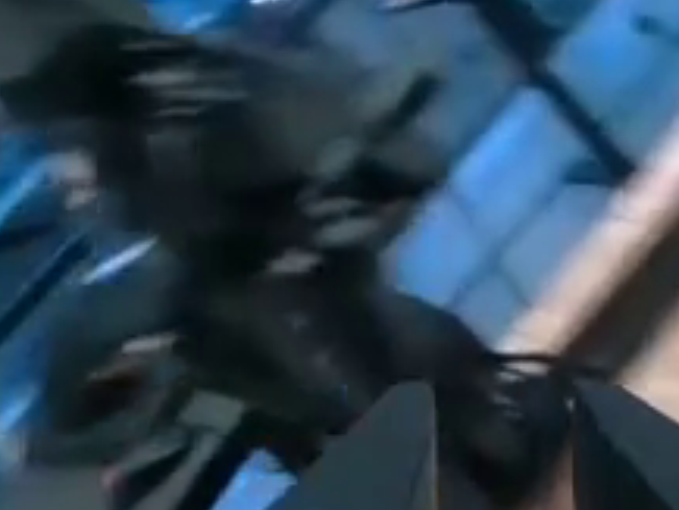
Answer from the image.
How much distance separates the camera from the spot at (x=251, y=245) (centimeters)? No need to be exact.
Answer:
40 cm, roughly.
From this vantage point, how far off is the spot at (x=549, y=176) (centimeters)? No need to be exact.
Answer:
Maybe 357 cm.
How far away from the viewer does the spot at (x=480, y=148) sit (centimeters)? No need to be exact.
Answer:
I'd say 385 cm.
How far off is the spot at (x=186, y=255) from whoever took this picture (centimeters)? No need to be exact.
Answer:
Its depth is about 40 cm.
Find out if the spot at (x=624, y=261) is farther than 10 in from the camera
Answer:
yes
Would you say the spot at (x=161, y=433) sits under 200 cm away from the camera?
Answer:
yes
